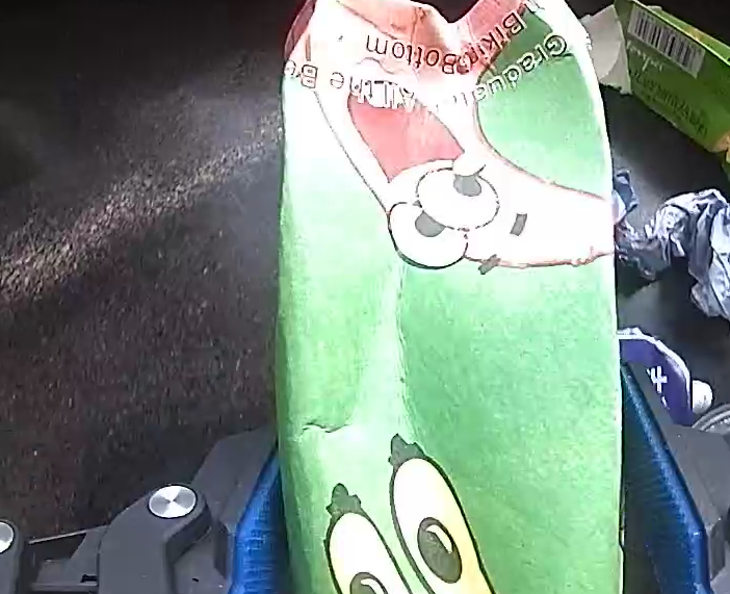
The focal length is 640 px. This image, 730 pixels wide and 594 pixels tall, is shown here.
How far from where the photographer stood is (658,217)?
232 mm

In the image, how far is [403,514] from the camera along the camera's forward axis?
0.085 m

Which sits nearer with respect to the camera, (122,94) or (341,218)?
(341,218)

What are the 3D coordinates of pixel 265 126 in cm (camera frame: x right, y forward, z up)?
(-4.8, 28.9, 7.8)

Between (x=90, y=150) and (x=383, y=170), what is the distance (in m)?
0.248

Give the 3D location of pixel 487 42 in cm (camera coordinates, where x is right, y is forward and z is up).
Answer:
(2.0, 10.2, 4.4)

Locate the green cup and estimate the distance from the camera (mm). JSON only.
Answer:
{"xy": [451, 376], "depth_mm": 89}

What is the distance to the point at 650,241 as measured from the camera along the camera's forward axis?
233 mm

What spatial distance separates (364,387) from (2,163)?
0.295 meters

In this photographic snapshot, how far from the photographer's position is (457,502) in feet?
0.282

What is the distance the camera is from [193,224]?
27.6 cm

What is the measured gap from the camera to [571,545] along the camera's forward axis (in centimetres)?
8.2

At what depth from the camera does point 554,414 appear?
0.086 m

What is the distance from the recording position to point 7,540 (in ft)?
0.244

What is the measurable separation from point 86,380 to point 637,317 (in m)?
0.234

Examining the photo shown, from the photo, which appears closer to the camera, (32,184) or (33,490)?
(33,490)

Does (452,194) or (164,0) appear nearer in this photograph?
(452,194)

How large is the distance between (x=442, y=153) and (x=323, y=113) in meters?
0.020
